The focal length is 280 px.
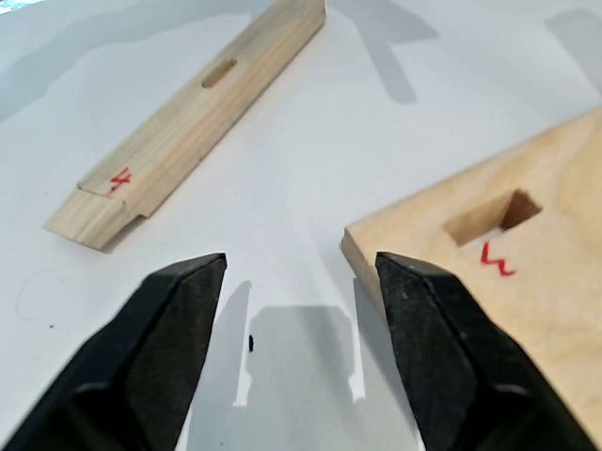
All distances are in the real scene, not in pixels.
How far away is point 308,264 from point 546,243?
94 millimetres

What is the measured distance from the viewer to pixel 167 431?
6.4 centimetres

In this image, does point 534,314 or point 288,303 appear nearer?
point 534,314

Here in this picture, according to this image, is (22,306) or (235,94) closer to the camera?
(22,306)

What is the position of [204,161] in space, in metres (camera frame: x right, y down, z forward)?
(-0.062, -0.053, 0.185)

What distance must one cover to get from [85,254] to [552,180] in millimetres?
230

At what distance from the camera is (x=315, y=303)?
13.0cm

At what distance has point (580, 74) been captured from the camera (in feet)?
0.602

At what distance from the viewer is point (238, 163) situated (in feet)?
0.591

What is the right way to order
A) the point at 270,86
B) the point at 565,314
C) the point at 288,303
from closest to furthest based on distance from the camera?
1. the point at 565,314
2. the point at 288,303
3. the point at 270,86

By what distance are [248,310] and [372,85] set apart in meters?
0.176

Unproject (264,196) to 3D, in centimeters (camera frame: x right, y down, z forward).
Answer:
(-2.1, -2.6, 16.4)

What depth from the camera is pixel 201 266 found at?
0.084m

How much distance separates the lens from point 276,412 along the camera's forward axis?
111 millimetres

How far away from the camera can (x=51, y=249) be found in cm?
16.3

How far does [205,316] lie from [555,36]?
0.304 meters

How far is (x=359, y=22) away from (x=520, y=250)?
239 mm

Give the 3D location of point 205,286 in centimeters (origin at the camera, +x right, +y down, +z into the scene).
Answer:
(-2.8, 1.3, 8.5)

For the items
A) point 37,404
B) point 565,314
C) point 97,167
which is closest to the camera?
point 37,404

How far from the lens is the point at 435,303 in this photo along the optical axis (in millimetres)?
63

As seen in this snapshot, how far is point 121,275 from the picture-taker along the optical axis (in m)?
0.149

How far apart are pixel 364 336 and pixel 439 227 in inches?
2.15

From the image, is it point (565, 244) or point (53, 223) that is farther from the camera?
point (53, 223)
